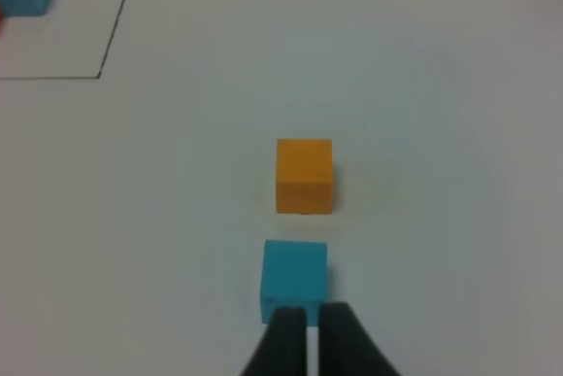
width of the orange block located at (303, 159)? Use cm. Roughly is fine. approx. 4 cm
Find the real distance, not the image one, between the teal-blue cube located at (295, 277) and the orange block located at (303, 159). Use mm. approx. 95 mm
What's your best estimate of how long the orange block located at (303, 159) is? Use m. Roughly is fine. approx. 0.05 m
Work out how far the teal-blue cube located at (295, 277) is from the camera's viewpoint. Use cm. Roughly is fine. approx. 37 cm
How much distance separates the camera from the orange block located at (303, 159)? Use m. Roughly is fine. approx. 0.43 m
